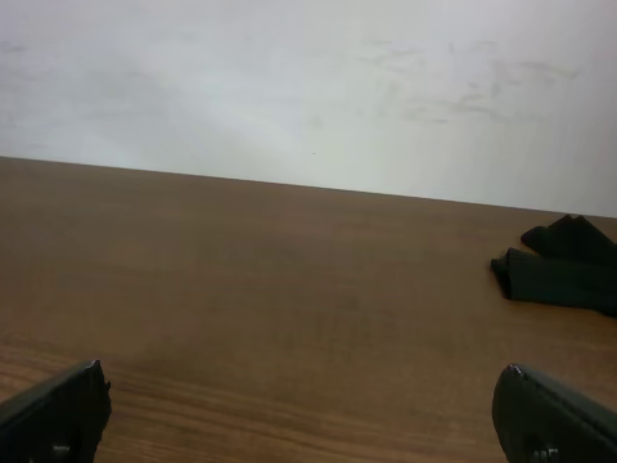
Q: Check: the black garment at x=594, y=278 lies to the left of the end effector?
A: nope
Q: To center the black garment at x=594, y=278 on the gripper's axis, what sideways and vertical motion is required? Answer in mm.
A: The gripper should go 287 mm right and 141 mm down.
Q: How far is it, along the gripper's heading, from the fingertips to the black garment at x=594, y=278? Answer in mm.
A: About 281 mm, forward only.
